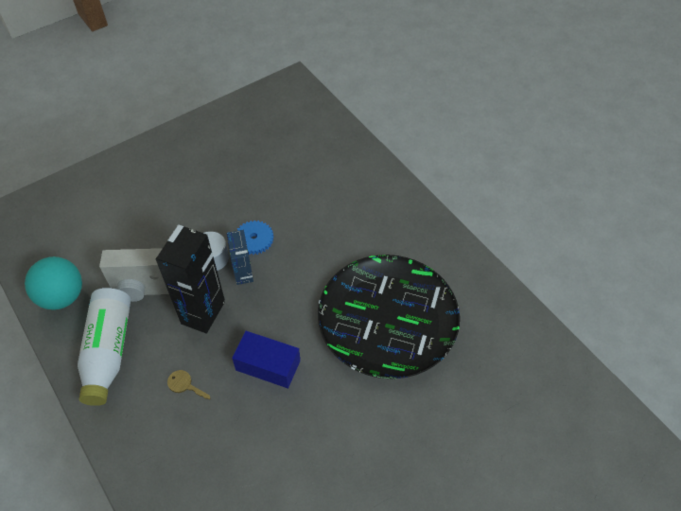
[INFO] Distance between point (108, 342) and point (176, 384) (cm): 9.4 centimetres
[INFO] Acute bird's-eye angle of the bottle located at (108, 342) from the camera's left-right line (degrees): 88°
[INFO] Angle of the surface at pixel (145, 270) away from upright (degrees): 1°
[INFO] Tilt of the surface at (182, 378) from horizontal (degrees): 0°
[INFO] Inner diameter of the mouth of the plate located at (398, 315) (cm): 17.3 centimetres
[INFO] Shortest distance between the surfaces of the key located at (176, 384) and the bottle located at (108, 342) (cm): 5.7 centimetres
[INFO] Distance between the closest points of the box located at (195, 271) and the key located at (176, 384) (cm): 5.6 centimetres
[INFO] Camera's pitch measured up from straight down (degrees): 35°
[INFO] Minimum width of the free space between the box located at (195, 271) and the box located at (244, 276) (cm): 2.8 centimetres
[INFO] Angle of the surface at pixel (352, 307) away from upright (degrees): 90°
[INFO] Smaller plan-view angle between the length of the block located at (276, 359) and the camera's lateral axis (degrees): 20°
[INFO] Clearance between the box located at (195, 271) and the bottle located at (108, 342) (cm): 6.2 centimetres
